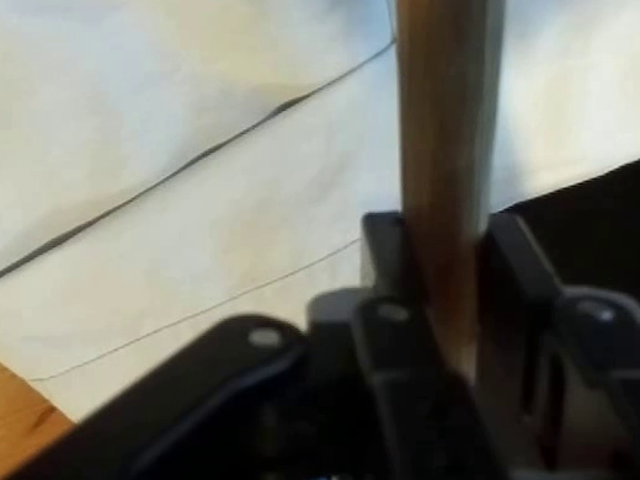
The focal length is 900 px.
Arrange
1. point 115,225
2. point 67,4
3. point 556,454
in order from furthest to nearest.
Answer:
point 115,225 > point 67,4 > point 556,454

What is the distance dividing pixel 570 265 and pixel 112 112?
19.3 centimetres

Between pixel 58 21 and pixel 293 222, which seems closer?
pixel 58 21

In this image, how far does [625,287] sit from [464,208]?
24.8 cm

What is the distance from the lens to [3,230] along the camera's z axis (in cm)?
30.9

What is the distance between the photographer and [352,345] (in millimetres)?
125

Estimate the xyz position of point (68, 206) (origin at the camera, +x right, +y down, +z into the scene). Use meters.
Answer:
(-0.086, -0.012, 0.307)

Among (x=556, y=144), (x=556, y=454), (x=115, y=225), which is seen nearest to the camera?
(x=556, y=454)

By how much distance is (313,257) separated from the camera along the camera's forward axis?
0.315 meters

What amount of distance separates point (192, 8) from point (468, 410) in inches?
8.57

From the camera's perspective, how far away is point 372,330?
0.126 meters

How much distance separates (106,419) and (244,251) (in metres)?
0.209

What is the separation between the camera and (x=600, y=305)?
13.2 centimetres

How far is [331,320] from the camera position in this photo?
0.441 feet

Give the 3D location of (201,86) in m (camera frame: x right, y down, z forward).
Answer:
(-0.040, -0.051, 0.298)

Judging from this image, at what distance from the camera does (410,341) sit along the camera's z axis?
123 millimetres

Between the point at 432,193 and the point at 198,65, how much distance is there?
0.533ft

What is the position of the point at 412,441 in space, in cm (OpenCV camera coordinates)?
(1.0, 2.1, 9.6)

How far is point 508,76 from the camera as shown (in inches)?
12.90

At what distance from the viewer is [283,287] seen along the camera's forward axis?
319mm

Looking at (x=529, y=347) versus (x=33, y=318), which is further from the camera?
(x=33, y=318)

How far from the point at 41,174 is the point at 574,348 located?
0.732 ft

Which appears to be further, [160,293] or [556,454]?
[160,293]
